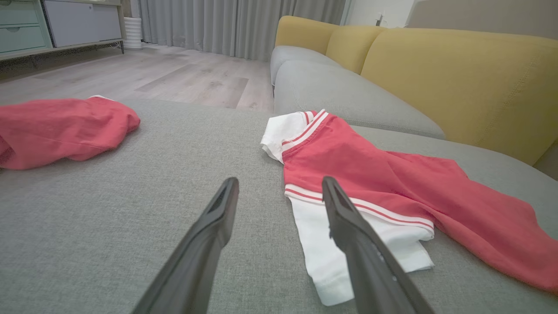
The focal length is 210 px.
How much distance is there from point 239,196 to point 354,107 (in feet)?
1.943

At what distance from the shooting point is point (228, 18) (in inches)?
123.99

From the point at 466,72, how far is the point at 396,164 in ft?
2.471

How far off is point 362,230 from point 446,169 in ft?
1.067

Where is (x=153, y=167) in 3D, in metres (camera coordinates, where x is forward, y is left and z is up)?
(0.246, 0.147, -0.001)

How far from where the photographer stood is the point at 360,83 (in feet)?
3.461

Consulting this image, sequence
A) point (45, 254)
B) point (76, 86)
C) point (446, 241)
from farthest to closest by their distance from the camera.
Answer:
1. point (76, 86)
2. point (446, 241)
3. point (45, 254)

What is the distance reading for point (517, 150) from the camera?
65.8 centimetres

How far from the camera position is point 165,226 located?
0.618 ft

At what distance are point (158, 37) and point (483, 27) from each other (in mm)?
3930

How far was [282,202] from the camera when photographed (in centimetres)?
23.1

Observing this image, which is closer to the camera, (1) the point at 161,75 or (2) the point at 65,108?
(2) the point at 65,108

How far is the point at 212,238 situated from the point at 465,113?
36.81 inches

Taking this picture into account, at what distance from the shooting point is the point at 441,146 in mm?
456

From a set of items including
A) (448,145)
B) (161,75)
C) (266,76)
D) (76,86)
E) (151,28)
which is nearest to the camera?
(448,145)

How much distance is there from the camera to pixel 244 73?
96.67 inches

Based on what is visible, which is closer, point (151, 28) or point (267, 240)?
point (267, 240)

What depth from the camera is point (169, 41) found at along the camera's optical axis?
3.297 metres

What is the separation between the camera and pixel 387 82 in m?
1.211

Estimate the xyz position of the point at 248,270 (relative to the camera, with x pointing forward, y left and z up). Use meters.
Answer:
(0.171, 0.025, -0.084)

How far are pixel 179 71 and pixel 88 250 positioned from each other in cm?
233.8

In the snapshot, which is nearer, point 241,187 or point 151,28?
point 241,187

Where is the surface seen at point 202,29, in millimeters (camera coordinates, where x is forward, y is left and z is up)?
(3228, 1181, 2113)
